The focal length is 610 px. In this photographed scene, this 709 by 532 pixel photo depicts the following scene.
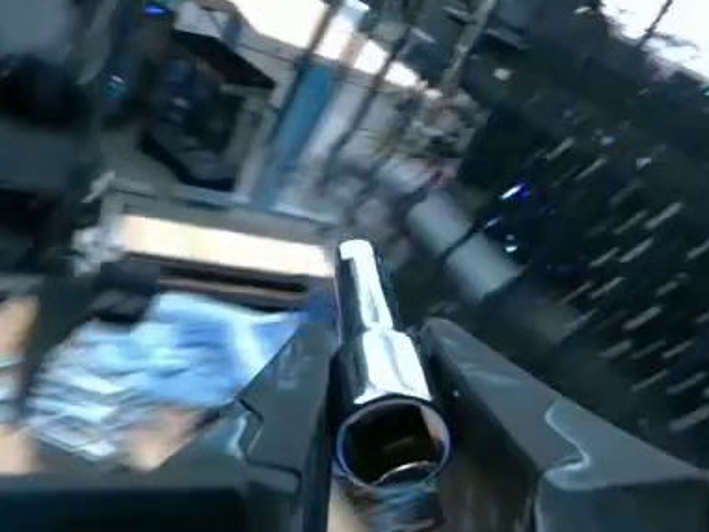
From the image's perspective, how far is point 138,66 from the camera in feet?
7.940

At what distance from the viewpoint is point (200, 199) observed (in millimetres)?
2255

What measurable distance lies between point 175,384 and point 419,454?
1.662 feet

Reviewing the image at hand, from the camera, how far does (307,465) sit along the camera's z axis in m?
0.065

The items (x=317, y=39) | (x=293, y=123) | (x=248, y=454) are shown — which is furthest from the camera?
(x=293, y=123)

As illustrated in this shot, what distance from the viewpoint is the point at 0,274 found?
304mm

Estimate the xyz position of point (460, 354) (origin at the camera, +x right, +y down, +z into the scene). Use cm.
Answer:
(1.5, 1.3, 9.1)

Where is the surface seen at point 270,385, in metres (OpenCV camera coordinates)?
(-0.011, 0.016, 0.078)

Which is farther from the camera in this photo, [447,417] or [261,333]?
[261,333]

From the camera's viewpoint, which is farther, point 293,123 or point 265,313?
point 293,123

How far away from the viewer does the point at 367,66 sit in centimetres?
200.4

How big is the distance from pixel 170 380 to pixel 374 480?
0.506 meters

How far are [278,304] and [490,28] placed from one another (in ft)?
11.142

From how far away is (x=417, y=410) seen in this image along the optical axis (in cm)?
8.4

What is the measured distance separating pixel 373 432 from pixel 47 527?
5.3cm

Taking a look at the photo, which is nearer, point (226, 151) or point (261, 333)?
point (261, 333)

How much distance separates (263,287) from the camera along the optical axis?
2.528ft

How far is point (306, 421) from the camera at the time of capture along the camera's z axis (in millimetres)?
69

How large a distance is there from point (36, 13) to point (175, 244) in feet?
1.521

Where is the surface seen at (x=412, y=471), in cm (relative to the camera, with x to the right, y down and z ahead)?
(0.8, 2.9, 8.6)

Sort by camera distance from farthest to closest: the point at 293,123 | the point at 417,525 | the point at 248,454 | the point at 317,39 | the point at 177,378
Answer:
the point at 293,123, the point at 317,39, the point at 177,378, the point at 417,525, the point at 248,454

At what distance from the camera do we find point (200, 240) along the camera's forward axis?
2.585 ft

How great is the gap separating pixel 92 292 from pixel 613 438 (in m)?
0.304
